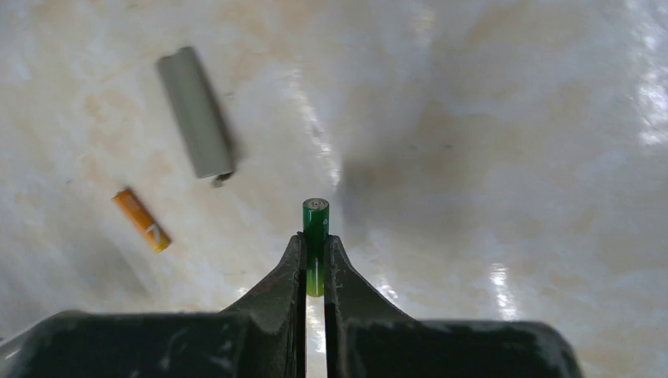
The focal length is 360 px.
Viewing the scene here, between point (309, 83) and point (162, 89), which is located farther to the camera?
point (162, 89)

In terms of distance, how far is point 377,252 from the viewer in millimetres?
164

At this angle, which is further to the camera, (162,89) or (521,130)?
(162,89)

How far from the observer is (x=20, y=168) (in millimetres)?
258

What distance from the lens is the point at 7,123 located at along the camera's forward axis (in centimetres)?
23.6

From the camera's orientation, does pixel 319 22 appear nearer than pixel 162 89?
Yes

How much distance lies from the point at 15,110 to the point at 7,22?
6.1 centimetres

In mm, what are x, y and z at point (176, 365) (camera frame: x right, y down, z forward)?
(-14, 15, 31)

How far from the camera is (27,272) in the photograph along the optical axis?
0.35 meters

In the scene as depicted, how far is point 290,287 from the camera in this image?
90 mm

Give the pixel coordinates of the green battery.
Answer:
(314, 232)

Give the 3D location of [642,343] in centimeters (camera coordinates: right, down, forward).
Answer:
(11.6, 5.8, 13.5)

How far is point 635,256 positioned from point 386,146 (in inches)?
3.63

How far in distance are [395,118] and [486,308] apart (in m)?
0.09

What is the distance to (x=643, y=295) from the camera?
127 millimetres

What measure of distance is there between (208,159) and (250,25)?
0.06 m

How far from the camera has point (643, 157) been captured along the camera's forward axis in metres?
0.11

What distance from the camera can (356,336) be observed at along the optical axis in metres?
0.04
